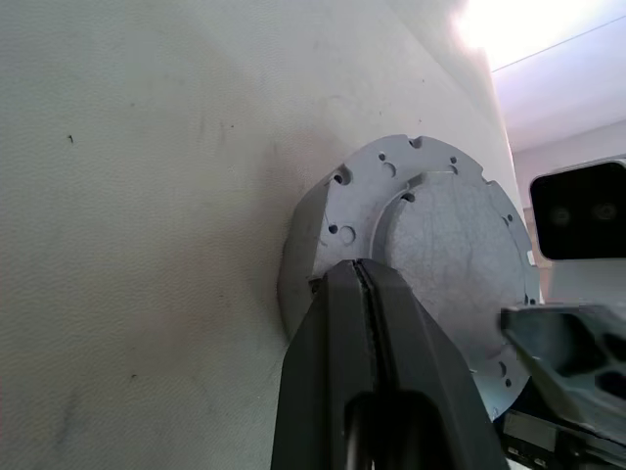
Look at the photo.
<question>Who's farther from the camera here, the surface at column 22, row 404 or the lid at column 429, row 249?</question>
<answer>The lid at column 429, row 249 is further.</answer>
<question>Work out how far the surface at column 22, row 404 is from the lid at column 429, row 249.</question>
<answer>~10.7 centimeters</answer>
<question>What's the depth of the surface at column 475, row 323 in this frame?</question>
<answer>11.9 centimeters or so.</answer>
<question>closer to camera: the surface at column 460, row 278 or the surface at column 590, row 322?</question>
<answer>That would be the surface at column 590, row 322.</answer>
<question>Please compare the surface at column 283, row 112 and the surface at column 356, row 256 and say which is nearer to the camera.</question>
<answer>Closer: the surface at column 356, row 256</answer>
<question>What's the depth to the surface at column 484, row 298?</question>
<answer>Estimated at 12.5 centimeters.</answer>
